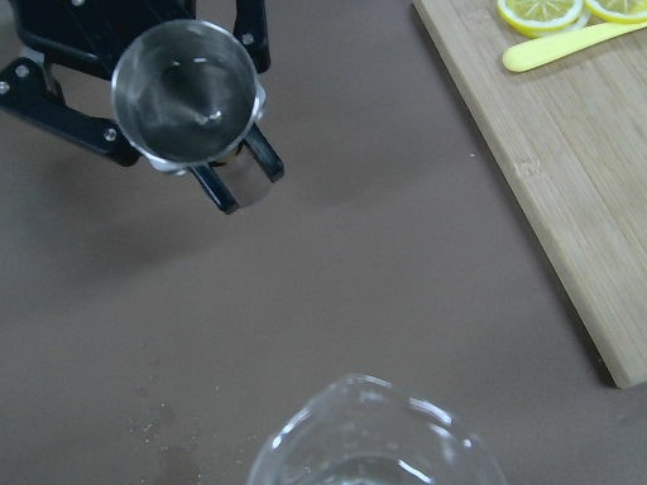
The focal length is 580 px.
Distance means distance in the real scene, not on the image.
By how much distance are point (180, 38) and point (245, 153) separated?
0.07m

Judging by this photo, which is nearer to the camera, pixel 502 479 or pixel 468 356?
pixel 502 479

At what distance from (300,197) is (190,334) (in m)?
0.12

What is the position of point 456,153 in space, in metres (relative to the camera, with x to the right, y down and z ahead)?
(0.094, -0.063, 0.413)

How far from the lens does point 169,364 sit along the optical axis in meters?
0.37

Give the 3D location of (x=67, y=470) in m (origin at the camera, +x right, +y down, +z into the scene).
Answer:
(-0.156, 0.139, 0.351)

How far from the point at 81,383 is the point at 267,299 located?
0.430ft

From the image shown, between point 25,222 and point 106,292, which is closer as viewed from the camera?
point 106,292

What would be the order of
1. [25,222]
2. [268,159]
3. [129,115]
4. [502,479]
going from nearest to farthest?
1. [129,115]
2. [268,159]
3. [502,479]
4. [25,222]

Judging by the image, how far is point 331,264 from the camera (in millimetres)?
389

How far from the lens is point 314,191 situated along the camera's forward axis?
41.4cm

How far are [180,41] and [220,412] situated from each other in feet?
0.77

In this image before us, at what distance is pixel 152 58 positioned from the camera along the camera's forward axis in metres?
0.20

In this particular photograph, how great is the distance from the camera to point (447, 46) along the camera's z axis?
17.06 inches

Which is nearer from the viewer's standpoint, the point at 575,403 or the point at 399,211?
the point at 575,403

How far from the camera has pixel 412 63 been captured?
0.45 m

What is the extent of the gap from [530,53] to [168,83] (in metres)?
0.30

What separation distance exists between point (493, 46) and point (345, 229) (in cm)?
17.4

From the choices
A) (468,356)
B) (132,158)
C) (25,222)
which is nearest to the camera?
(132,158)

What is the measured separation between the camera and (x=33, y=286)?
1.337 ft

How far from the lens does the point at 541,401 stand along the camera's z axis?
337mm

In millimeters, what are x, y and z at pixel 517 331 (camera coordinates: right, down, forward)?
(118, 54, 356)

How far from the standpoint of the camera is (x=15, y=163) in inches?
17.93
